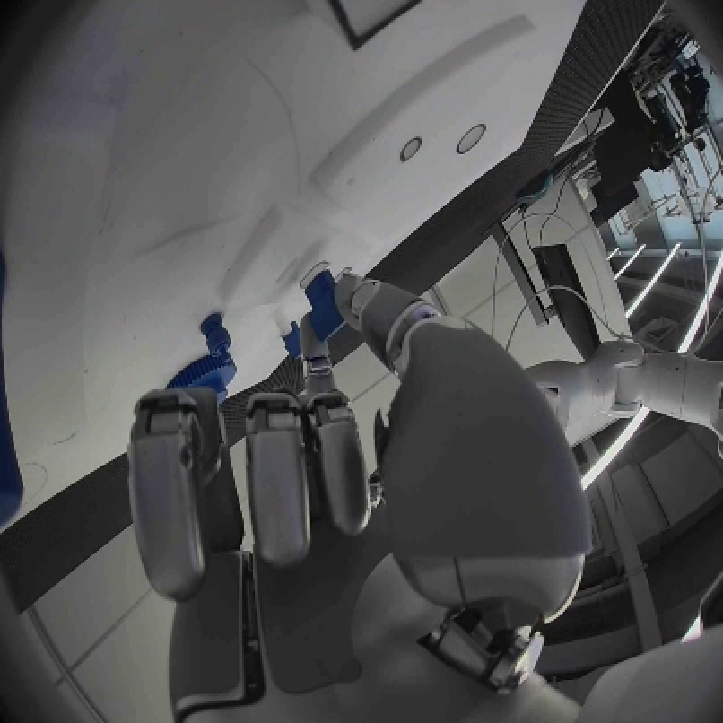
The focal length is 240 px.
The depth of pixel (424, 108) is 7.7cm.
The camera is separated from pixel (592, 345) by 40.5cm.
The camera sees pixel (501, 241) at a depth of 73.3cm.
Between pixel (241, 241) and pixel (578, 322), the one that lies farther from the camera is pixel (578, 322).
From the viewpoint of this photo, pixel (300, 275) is 14.8cm away.
